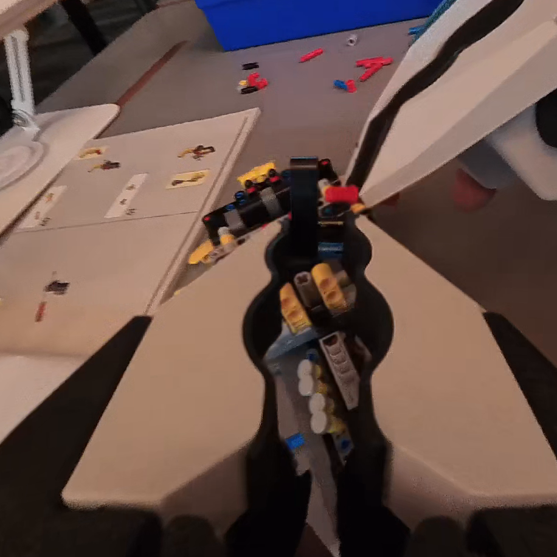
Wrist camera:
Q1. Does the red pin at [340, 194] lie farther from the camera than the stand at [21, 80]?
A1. no

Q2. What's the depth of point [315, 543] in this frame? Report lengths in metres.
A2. The distance from the camera to point [315, 543] is 0.182 metres.

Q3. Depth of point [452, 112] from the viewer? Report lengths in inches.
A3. Point [452, 112] appears at a camera distance of 4.8 inches.

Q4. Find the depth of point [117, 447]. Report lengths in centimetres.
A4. The camera sees point [117, 447] at a depth of 7.3 centimetres.

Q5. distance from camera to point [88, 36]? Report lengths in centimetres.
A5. Relative to the camera, point [88, 36] sits at a depth of 232.7 centimetres.

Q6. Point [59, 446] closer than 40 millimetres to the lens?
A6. no

